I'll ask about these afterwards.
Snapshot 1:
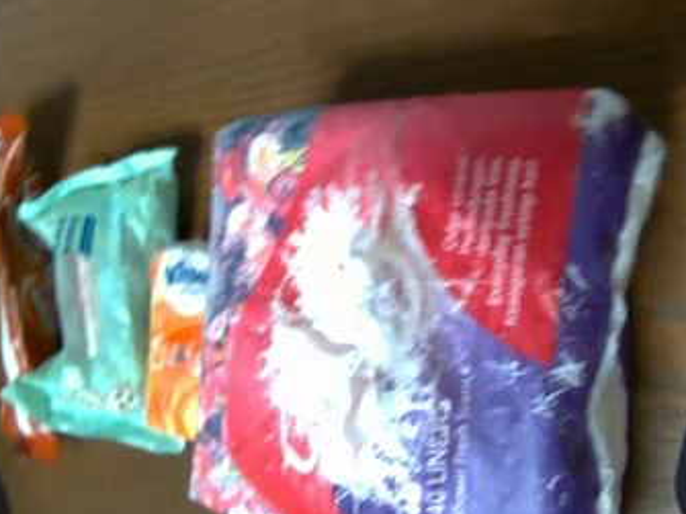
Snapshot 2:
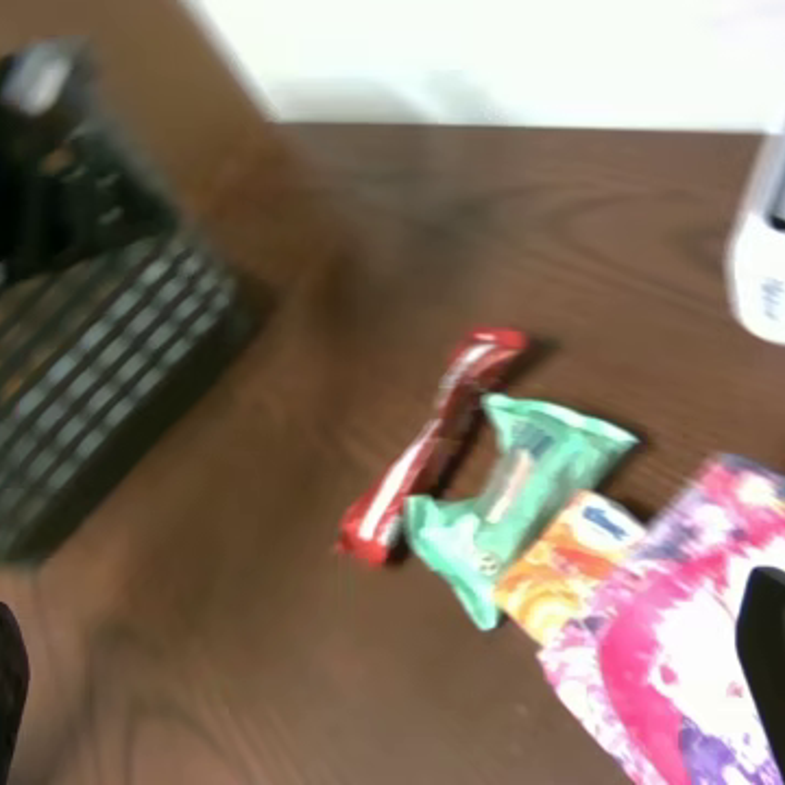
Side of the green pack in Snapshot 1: left.
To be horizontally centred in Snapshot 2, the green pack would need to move left.
